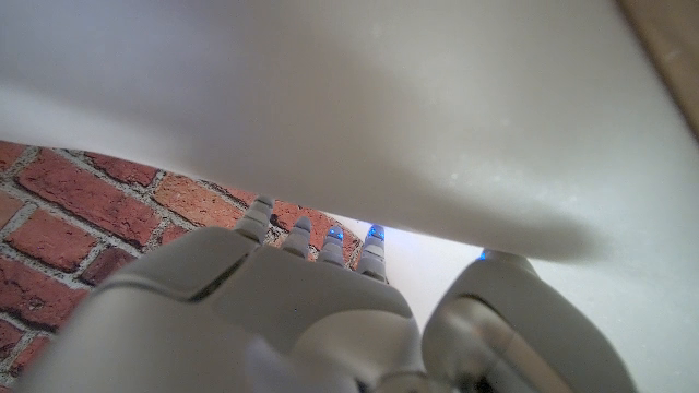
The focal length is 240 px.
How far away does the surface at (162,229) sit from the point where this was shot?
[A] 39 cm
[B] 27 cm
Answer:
A
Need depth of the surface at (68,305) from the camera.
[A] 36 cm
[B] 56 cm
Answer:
A
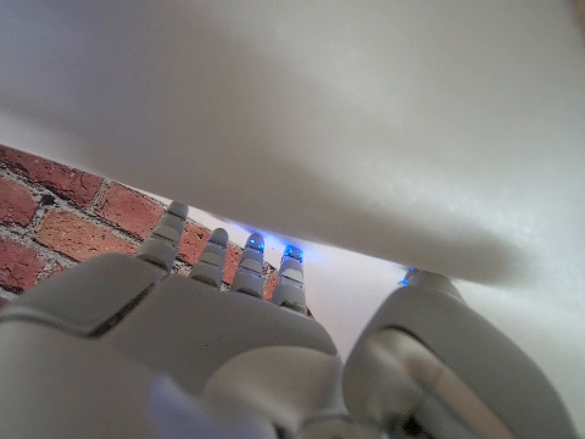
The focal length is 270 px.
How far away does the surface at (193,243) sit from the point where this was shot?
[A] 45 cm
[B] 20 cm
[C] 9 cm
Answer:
A
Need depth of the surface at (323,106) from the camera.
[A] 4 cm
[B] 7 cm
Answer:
B
